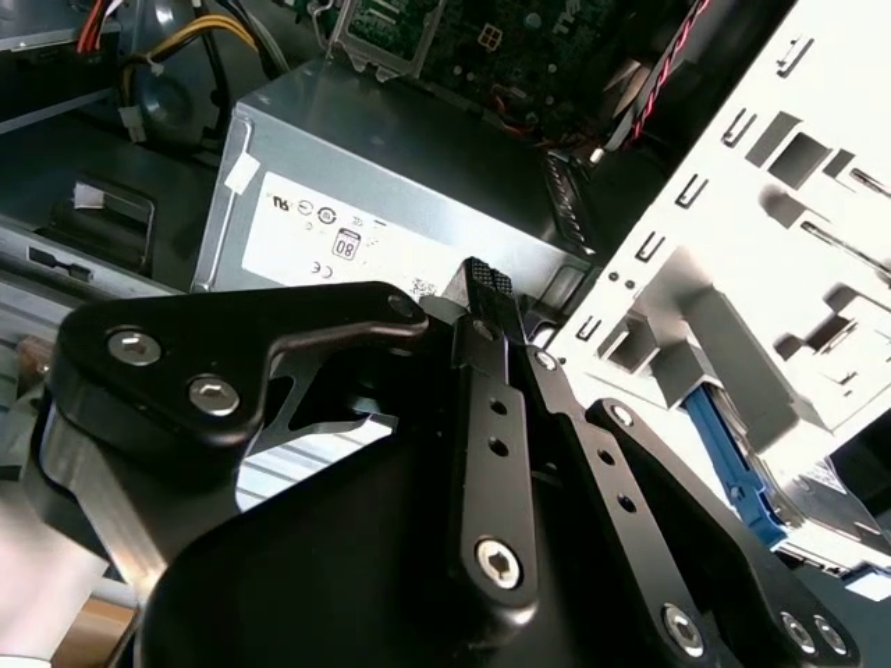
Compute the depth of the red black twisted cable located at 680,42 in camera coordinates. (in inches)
The camera's distance to the red black twisted cable located at 680,42 comes out to 6.2 inches.
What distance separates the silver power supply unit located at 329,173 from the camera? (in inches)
The silver power supply unit located at 329,173 appears at a camera distance of 7.7 inches.
